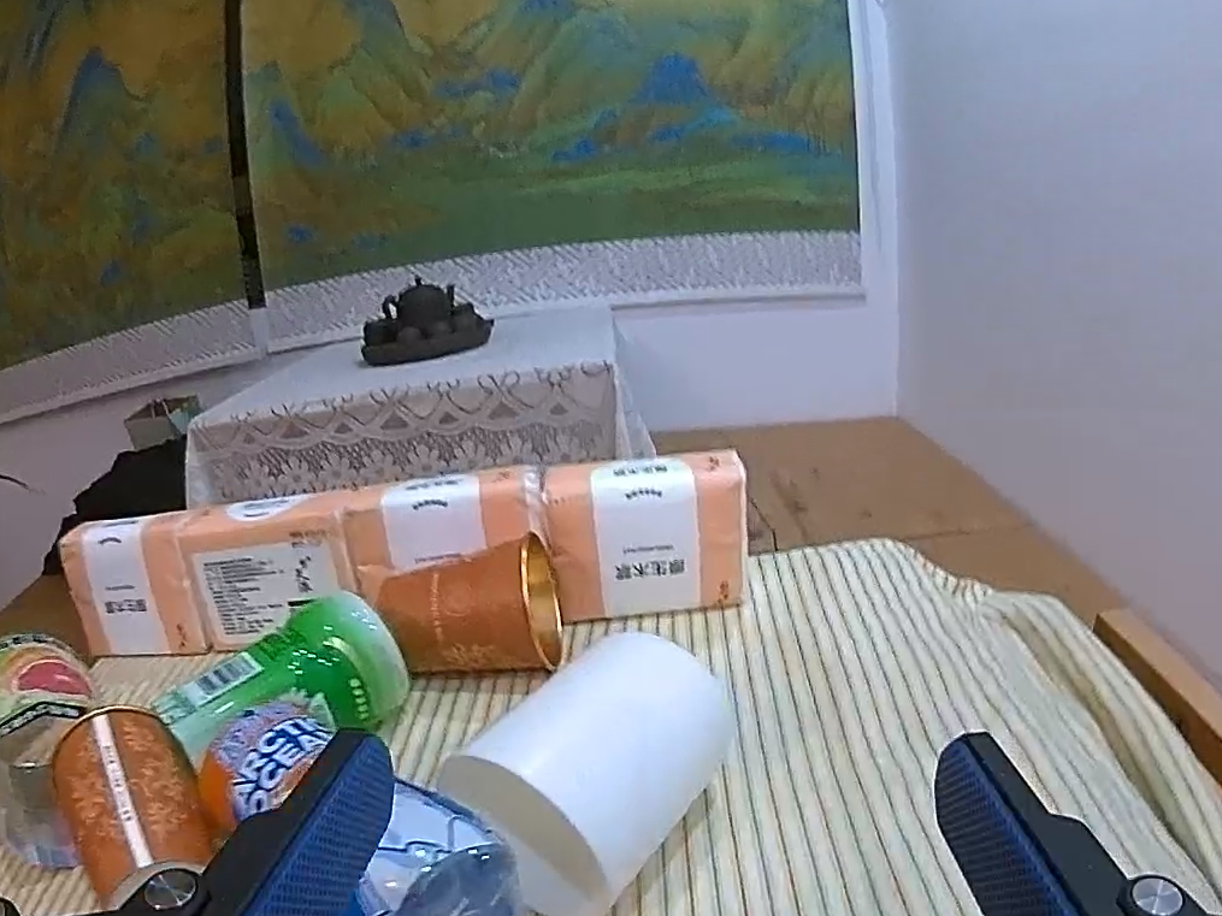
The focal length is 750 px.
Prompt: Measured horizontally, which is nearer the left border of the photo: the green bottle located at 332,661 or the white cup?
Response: the green bottle

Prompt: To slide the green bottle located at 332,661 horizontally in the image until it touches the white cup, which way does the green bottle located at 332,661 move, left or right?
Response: right

